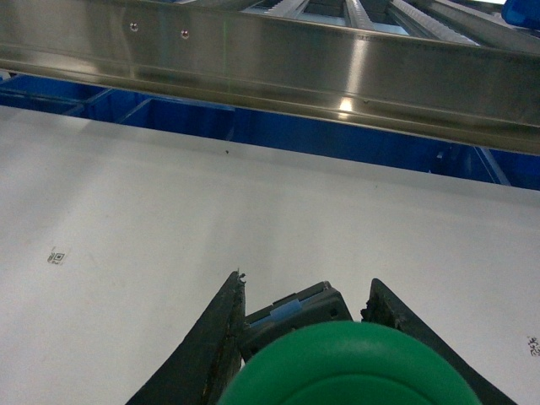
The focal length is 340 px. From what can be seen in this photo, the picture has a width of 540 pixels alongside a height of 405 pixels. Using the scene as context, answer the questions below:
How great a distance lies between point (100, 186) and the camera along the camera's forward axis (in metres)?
0.40

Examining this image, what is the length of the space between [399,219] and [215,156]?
0.25 meters

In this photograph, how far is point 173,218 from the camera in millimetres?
373

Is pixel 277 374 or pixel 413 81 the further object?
pixel 413 81

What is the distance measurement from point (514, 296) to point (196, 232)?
1.109 ft

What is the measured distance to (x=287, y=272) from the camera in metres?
0.34

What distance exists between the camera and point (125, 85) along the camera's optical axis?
1.314 ft

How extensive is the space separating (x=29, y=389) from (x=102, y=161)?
0.27 metres

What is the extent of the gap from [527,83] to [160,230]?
0.40 meters

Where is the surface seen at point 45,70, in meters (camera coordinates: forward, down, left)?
(0.402, -0.168, 0.280)

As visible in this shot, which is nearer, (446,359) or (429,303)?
(446,359)

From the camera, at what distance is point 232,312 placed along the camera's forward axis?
0.261 feet

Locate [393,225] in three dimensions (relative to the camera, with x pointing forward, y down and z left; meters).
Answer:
(0.394, 0.020, -0.137)

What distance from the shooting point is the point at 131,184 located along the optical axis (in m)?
0.41

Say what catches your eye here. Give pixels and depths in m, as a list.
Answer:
- green button [347, 368]: 0.055 m
- white table [169, 203]: 0.388 m

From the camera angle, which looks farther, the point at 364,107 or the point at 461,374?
the point at 364,107

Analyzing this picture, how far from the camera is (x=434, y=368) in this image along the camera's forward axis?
65 millimetres

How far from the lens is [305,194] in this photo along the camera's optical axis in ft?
1.36
